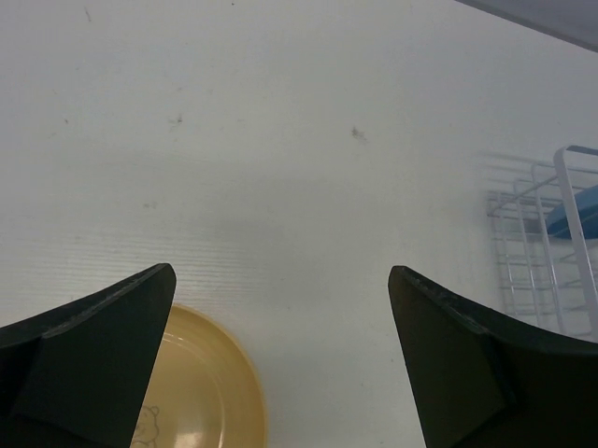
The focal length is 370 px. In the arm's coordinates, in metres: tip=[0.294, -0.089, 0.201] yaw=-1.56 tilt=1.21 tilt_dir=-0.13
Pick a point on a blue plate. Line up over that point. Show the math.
Blue plate: at (588, 213)
Spot straight below the gripper: (216, 308)
Error right in the picture ≈ 0.384 m
Error up in the picture ≈ 0.107 m
Picture right, in the arm's axes = (cos(yaw), sin(yaw)) = (cos(-1.56), sin(-1.56)) = (0.011, -1.000)
Picture up, in the arm's axes = (-sin(yaw), cos(yaw)) = (1.000, 0.011)
Move = error right * picture right + error up * picture up = 0.384 * (0.011, -1.000) + 0.107 * (1.000, 0.011) = (0.111, -0.383) m
New position = tip + move = (0.294, -0.089) + (0.111, -0.383) = (0.405, -0.472) m
Length of the move = sqrt(0.111^2 + (-0.383)^2) = 0.399 m
Lined up before the move (within 0.02 m)? 0.399 >= 0.02, so no
